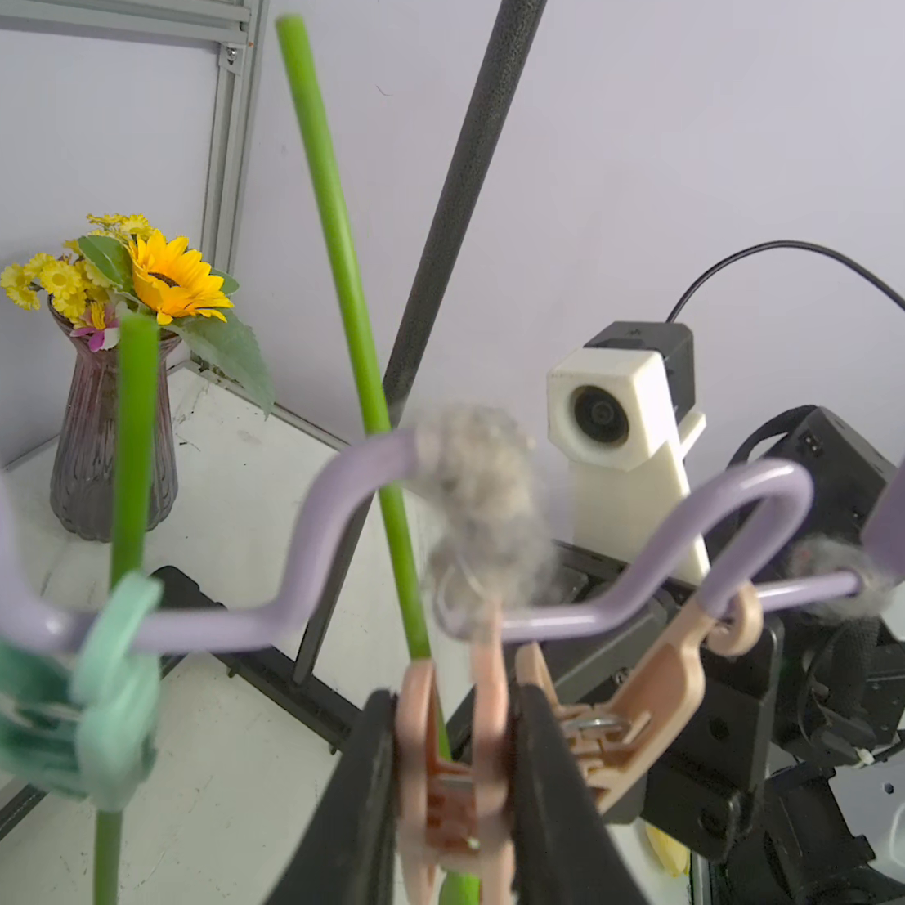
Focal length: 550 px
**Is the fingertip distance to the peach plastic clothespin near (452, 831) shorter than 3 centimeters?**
yes

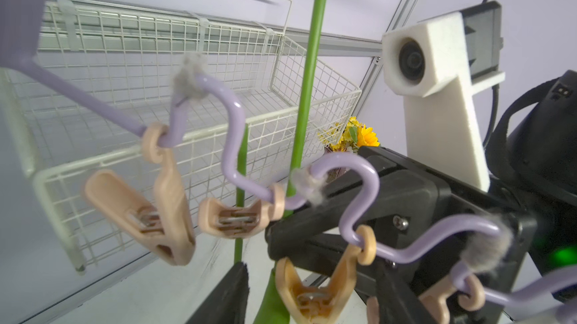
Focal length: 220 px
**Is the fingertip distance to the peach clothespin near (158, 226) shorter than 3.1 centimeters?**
no

